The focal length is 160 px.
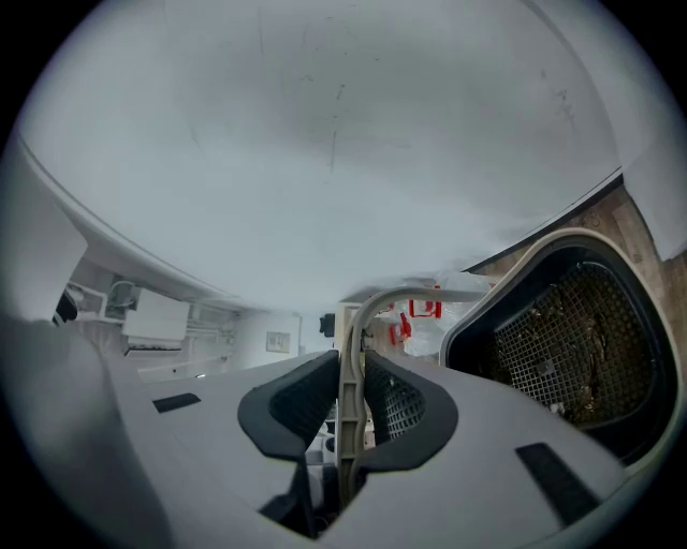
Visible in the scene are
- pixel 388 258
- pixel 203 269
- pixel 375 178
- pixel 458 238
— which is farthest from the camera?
pixel 203 269

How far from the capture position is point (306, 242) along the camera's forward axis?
63.2cm

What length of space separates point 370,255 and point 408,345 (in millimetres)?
467

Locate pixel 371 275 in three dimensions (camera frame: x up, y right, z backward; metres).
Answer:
(-0.026, 0.127, -0.927)

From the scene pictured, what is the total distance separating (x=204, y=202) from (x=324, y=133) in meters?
0.445

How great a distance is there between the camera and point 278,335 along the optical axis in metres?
2.638

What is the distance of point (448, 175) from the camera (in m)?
0.313

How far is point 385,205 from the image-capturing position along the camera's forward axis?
0.432m

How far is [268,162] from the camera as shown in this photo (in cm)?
30.5

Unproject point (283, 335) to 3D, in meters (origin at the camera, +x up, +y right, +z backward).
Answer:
(-1.146, -1.167, -2.651)

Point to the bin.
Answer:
[569,344]

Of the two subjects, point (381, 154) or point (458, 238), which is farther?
point (458, 238)

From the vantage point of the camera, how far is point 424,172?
12.49 inches

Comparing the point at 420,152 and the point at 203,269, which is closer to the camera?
the point at 420,152

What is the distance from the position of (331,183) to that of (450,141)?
0.919ft

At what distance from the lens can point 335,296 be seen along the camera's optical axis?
144.9cm

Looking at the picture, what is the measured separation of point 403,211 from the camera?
450mm

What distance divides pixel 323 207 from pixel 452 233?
45.5cm
